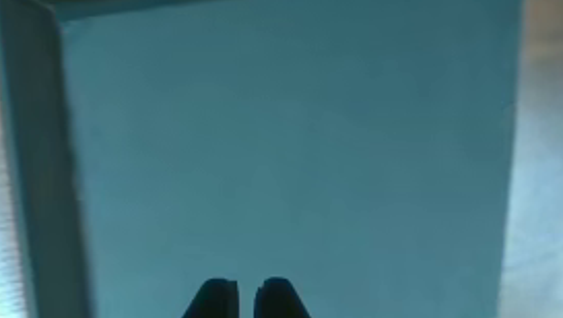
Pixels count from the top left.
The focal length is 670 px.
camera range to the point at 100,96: 18.3 cm
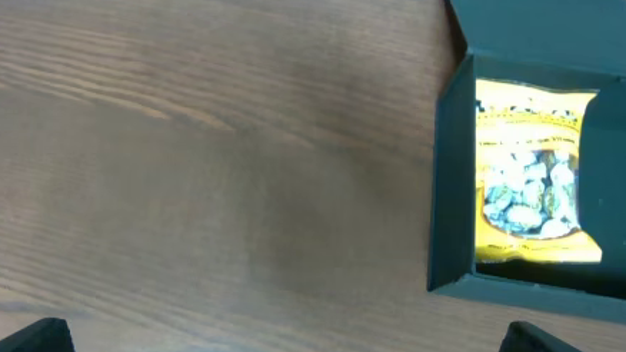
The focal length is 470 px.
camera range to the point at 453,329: 37.5 cm
